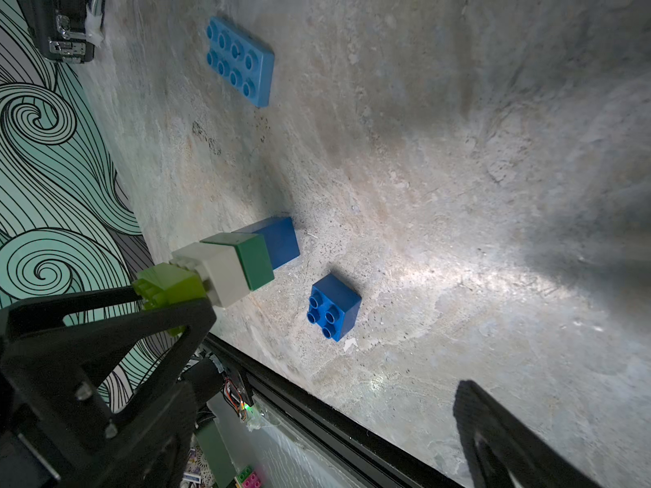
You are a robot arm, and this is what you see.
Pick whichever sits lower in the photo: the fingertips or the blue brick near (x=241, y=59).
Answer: the fingertips
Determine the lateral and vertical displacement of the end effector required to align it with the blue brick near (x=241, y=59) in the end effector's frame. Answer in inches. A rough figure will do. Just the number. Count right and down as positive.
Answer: (-2, -4)
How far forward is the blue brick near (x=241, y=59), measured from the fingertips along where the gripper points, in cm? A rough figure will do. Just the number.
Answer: 15
